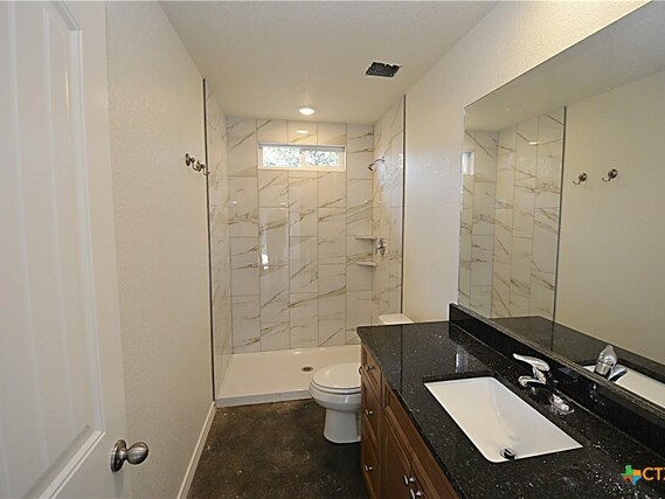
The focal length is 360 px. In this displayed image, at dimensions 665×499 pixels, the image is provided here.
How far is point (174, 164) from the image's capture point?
1.87m

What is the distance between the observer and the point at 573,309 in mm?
1244

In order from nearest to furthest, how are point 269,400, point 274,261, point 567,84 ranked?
point 567,84 → point 269,400 → point 274,261

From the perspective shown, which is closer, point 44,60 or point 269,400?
point 44,60

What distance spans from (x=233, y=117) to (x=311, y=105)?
91 cm

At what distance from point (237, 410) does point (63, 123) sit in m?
2.70

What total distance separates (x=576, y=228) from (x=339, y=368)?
1.79 metres

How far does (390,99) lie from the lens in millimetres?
2918

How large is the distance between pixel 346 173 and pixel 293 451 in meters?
2.60

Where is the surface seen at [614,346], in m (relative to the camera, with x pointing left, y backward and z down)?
(-0.88, -1.09, 0.30)

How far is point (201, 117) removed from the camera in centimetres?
251

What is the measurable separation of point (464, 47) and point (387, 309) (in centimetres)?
218

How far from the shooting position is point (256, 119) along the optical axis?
3612 millimetres

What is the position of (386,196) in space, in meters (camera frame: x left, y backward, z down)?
(-0.51, -3.34, -0.49)

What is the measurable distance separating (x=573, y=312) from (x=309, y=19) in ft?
5.60

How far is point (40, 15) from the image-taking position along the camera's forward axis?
1.99ft

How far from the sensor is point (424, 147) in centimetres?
243

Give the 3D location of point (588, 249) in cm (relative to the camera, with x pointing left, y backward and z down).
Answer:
(-86, -118, 0)

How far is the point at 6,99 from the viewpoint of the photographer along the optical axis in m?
0.53

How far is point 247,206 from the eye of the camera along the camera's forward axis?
3696mm

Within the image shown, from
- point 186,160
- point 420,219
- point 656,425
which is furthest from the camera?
point 420,219

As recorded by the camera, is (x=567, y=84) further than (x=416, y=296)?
No

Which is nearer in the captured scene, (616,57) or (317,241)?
(616,57)
